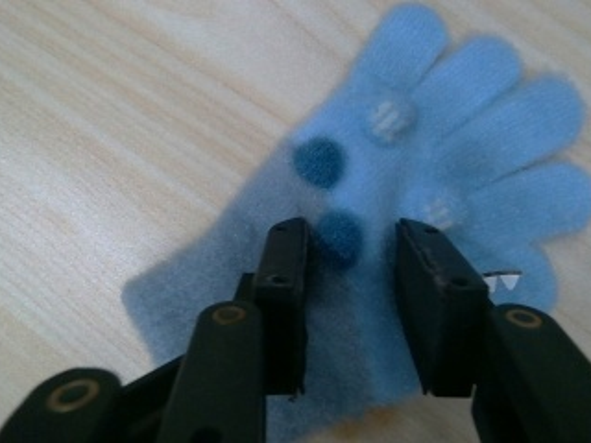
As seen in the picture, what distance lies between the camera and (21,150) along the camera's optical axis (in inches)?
4.76

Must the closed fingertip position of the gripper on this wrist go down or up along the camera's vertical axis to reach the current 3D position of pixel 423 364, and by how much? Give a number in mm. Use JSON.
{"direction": "down", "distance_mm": 21}

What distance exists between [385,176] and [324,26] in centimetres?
4.7

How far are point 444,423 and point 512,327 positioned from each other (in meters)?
0.062

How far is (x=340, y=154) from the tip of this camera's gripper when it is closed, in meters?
0.025

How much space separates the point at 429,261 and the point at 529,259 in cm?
5.1

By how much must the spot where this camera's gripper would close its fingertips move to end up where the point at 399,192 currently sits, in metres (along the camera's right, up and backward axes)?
(0.016, 0.015, 0.000)

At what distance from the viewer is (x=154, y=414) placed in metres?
0.062

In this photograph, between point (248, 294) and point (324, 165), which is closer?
point (248, 294)

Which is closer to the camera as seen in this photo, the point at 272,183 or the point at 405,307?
the point at 405,307

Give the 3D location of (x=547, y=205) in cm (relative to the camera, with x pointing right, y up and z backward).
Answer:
(7.1, 0.4, -10.9)

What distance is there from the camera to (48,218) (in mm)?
120

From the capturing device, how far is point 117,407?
5.6cm

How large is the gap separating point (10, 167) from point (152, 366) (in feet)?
0.237

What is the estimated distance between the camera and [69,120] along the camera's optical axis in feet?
0.395

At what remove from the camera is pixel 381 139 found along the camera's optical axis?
111mm

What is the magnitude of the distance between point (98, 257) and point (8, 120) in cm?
4.9

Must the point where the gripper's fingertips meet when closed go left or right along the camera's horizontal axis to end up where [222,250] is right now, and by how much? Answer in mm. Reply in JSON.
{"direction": "left", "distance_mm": 34}

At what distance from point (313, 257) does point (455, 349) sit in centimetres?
4.0

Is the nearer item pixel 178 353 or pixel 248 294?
pixel 248 294

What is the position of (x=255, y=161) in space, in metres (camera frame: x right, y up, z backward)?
(-0.011, 0.017, -0.116)

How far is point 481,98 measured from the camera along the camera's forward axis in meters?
0.110

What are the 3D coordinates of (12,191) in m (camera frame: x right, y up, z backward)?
(-0.083, 0.009, -0.121)

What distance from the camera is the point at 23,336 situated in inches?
4.67

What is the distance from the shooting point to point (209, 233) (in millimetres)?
116
